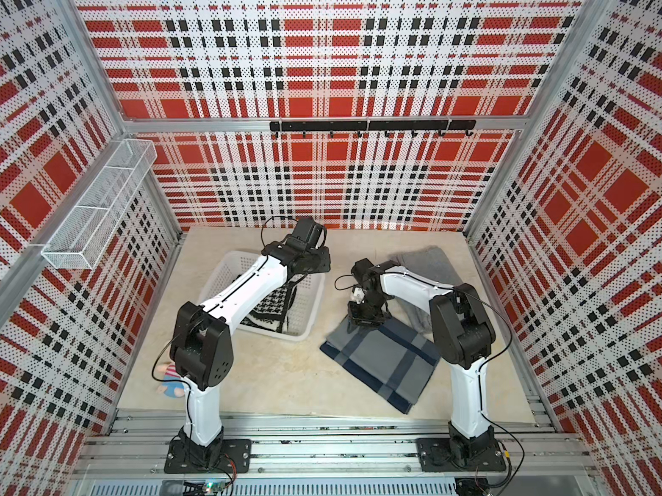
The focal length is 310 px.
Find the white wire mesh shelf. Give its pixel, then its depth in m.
(79, 242), 0.697 m
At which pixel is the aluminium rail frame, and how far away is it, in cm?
(303, 460), 74.6 cm
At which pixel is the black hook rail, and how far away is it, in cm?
(359, 126), 90.0 cm
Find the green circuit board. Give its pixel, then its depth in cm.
(190, 487), 73.4 cm
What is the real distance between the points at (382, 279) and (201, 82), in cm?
70.9
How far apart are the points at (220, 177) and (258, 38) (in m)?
0.45
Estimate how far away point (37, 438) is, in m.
0.64
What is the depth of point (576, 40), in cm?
74.9
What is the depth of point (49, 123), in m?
0.68
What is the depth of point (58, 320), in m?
0.70
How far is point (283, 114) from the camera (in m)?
0.91
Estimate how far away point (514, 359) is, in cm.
93.0
